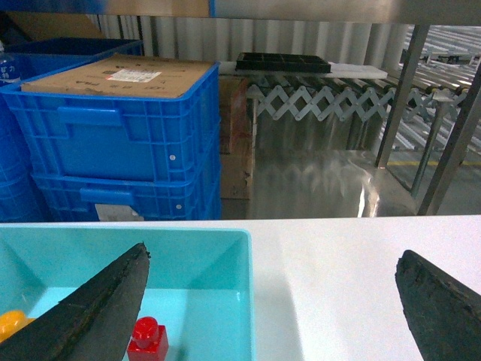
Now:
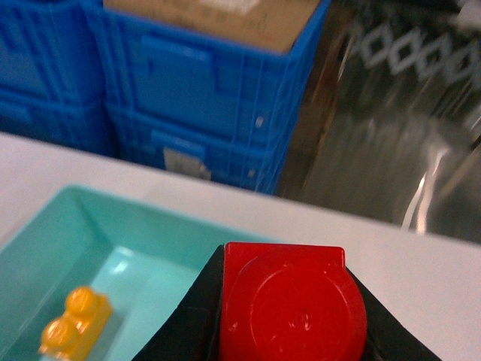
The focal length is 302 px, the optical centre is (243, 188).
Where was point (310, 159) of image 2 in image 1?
[245, 202]
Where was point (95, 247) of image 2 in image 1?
[28, 294]
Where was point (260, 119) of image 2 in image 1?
[173, 156]
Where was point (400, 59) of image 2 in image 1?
[299, 109]
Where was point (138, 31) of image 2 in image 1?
[54, 103]
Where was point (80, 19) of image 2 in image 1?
[0, 105]
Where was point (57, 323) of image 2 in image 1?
out of view
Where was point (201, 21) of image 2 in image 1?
[110, 91]
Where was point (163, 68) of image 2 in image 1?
[81, 130]
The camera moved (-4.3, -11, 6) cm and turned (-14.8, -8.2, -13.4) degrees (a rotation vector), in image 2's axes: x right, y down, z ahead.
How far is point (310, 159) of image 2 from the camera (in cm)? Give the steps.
Same point in image 1: (245, 202)
Lens distortion: small
Corrected for the turn = (245, 202) rotated by (14.8, 8.2, 13.4) degrees = (295, 129)
Disparity in y = 129 - 159 = -30 px
Pixels from centre = 129 - 188 = -59 px
Depth = (focal length * move down - pixels from centre * move ahead) / disparity = (302 * (-11) - (-59) * 6) / (-30) = (-3322 - (-354)) / (-30) = -2968 / (-30) = 98.9 cm
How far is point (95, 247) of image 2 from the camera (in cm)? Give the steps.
Same point in image 1: (28, 294)
Lens distortion: small
Corrected for the turn = (28, 294) rotated by (14.8, 8.2, 13.4) degrees = (85, 166)
Disparity in y = 166 - 247 = -81 px
Pixels from centre = 166 - 188 = -22 px
Depth = (focal length * move down - pixels from centre * move ahead) / disparity = (302 * (-11) - (-22) * 6) / (-81) = (-3322 - (-132)) / (-81) = -3190 / (-81) = 39.4 cm
